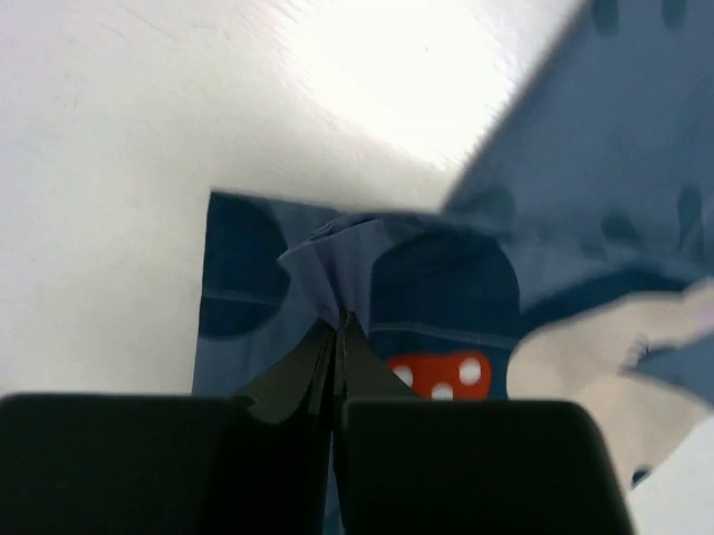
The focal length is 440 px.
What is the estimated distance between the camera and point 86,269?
209mm

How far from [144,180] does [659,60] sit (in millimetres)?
223

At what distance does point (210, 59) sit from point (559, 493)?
0.652ft

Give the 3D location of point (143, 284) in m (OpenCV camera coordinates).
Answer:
(-0.104, 0.005, 0.210)

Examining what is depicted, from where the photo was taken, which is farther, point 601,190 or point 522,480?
point 601,190

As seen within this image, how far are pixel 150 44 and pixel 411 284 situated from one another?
15.1 centimetres

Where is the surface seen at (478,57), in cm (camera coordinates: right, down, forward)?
(5.0, -8.9, 17.8)

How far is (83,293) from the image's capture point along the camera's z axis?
0.697ft

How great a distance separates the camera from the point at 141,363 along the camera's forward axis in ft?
0.729

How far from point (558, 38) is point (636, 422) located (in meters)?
0.190

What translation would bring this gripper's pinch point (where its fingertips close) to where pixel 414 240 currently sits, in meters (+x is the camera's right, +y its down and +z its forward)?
(0.032, -0.032, 0.045)

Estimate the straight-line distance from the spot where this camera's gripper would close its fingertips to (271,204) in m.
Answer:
0.074

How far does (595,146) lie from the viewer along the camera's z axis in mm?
183

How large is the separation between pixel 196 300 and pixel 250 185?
0.206 ft

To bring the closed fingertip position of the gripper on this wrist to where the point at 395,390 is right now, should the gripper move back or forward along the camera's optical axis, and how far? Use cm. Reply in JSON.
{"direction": "back", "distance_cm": 6.8}

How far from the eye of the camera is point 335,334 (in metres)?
0.120

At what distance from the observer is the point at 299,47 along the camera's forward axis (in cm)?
17.9

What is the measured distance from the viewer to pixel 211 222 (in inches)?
7.85

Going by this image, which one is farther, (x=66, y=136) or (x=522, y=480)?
(x=66, y=136)

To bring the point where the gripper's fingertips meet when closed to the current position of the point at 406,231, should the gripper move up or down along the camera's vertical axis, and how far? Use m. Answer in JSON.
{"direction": "up", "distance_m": 0.036}

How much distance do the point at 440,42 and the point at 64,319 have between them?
0.718ft

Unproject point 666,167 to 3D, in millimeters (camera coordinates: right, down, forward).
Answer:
(132, -45, 184)

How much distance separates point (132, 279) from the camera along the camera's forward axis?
20.9cm

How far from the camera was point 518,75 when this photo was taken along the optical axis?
0.180 meters
